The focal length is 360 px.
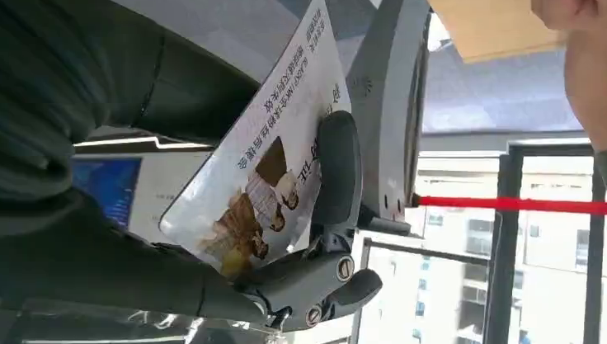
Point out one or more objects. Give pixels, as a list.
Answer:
- printed card (259, 174)

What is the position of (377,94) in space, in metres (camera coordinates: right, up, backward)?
(0.267, 0.278, -1.282)

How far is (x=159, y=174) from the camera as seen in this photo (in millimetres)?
5066

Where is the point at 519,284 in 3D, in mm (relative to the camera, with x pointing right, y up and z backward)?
(1883, -975, -2961)

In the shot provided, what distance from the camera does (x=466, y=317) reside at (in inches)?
125.00

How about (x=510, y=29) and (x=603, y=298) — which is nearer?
(x=510, y=29)

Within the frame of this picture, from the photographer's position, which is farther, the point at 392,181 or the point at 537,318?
the point at 537,318

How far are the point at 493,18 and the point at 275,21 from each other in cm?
165.6

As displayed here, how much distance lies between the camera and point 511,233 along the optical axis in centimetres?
299.4

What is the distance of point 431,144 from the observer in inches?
137.02

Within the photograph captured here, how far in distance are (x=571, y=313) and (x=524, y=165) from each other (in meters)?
1.315

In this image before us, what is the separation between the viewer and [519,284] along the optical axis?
296.7cm

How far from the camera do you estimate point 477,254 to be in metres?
3.239

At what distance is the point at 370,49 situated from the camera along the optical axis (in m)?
1.342

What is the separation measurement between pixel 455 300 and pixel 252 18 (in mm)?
2972

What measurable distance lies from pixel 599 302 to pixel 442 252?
1.267 m

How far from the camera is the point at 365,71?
133.5cm
